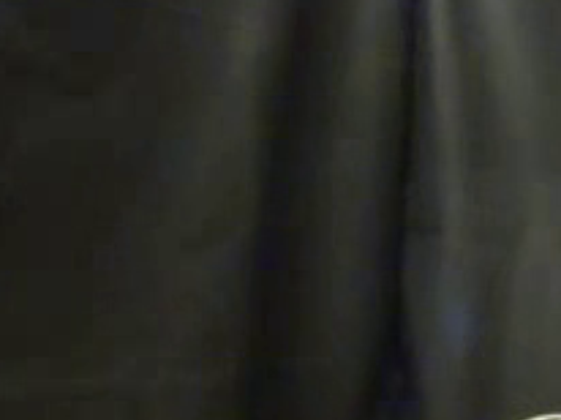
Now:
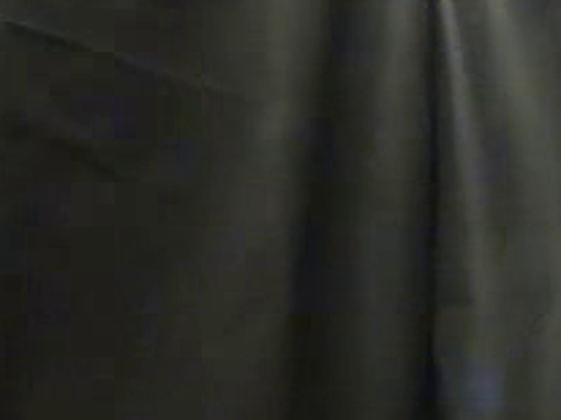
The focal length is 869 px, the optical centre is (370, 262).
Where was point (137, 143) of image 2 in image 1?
[103, 63]
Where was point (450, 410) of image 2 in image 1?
[415, 341]
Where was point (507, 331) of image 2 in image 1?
[476, 268]
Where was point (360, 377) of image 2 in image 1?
[324, 309]
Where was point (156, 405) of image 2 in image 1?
[113, 330]
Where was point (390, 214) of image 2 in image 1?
[362, 145]
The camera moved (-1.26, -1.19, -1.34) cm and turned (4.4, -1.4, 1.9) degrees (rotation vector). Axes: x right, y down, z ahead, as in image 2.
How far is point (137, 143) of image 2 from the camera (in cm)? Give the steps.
In image 1: (103, 63)
Lens distortion: too large to triangulate
Depth by eye: about 69.5 cm
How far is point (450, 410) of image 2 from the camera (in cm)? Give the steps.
In image 1: (415, 341)
Lens distortion: too large to triangulate
Depth by eye: about 99.0 cm
